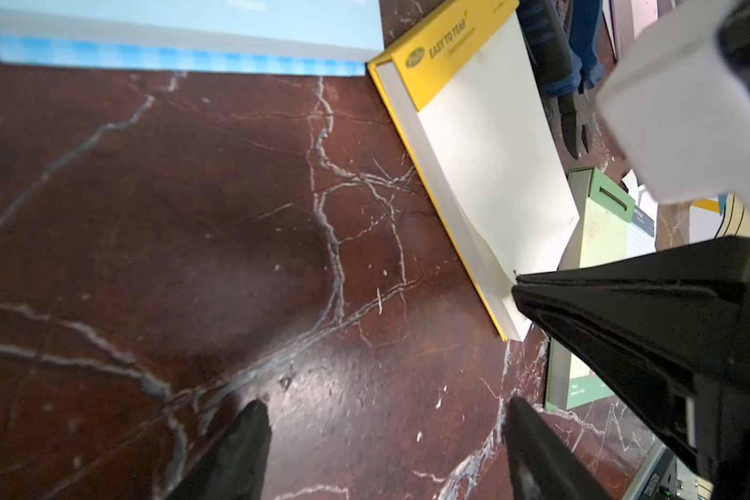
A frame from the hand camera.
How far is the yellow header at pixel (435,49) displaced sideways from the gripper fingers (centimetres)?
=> 1.9 to the right
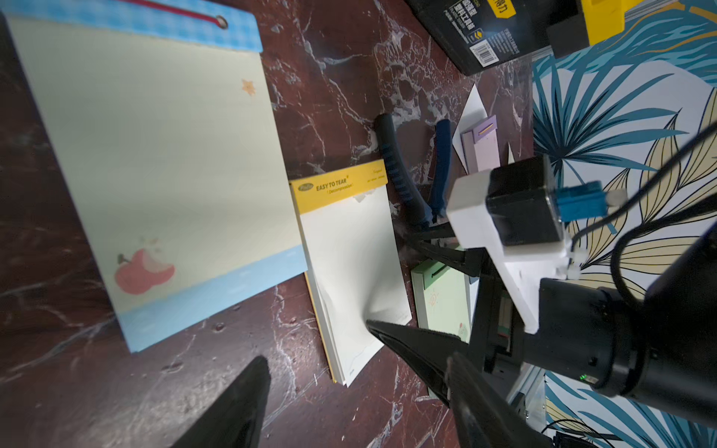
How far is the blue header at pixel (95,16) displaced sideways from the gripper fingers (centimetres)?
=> 10.2 to the left
